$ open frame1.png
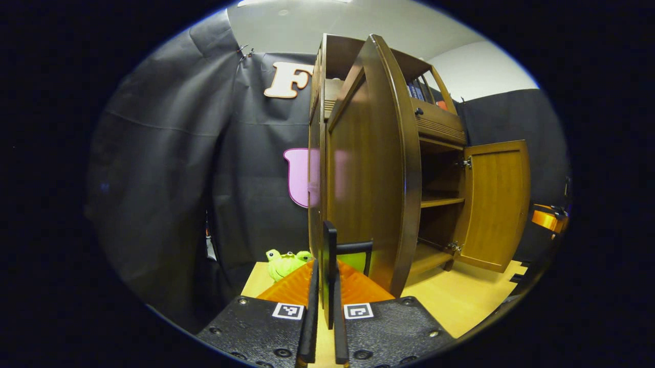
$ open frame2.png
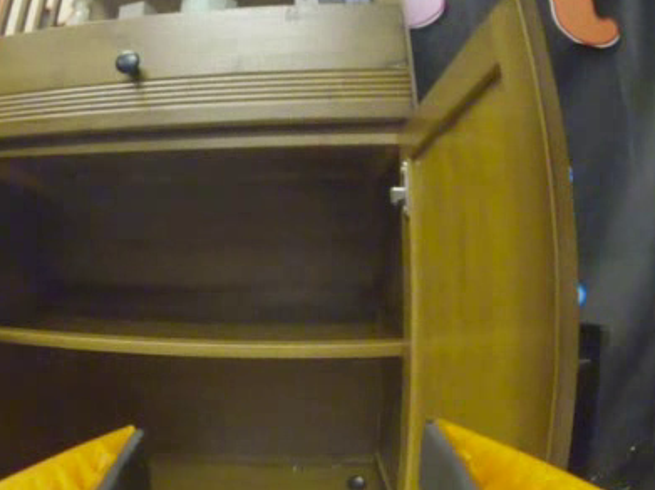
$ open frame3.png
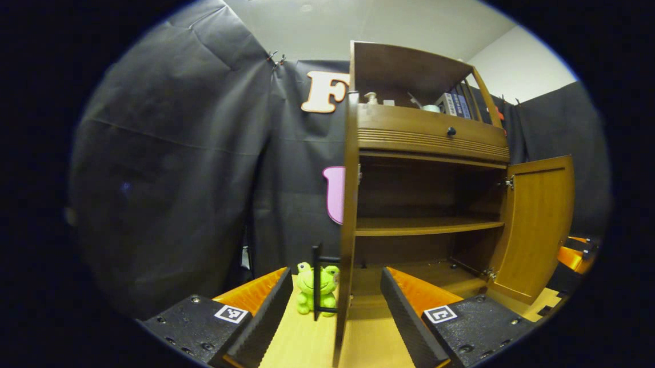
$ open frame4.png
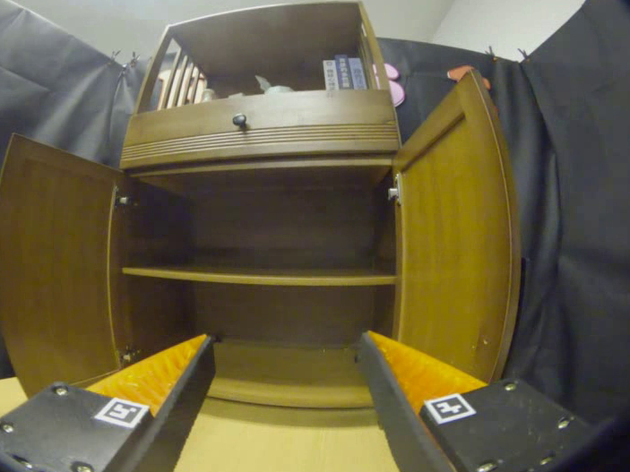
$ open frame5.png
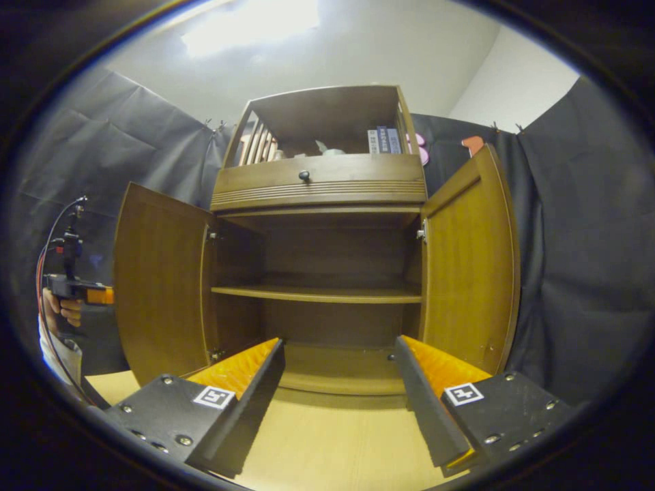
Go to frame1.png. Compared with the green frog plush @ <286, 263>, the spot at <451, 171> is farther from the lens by 6 cm.
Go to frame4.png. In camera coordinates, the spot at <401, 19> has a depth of 173 cm.
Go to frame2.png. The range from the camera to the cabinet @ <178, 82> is 50 cm.
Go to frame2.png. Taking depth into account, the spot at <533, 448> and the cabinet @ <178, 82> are 47 cm apart.
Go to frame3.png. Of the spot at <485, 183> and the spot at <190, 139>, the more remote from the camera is the spot at <485, 183>.
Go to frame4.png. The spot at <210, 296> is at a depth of 84 cm.
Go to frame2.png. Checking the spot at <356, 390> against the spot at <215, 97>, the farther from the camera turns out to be the spot at <356, 390>.
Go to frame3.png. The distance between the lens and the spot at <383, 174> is 28 cm.
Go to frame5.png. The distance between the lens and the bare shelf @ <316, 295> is 51 cm.
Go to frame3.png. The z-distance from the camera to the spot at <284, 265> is 26 cm.
